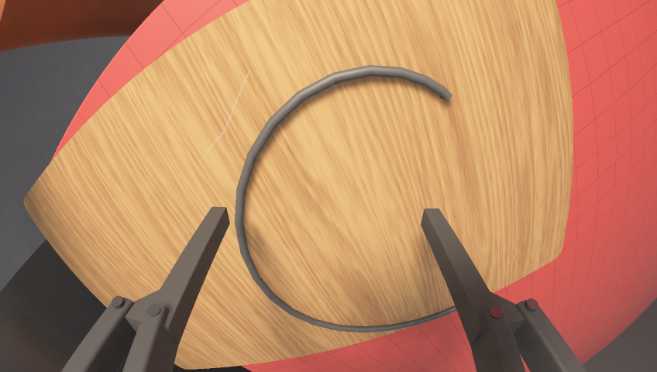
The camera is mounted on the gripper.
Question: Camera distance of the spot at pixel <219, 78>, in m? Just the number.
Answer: 0.117

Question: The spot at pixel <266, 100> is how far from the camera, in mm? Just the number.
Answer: 124

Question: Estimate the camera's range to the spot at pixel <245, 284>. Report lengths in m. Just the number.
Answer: 0.178

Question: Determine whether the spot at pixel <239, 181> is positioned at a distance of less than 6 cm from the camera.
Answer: No

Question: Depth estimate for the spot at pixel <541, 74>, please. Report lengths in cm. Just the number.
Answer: 11.8

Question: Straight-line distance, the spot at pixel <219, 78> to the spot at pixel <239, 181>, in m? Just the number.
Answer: 0.052

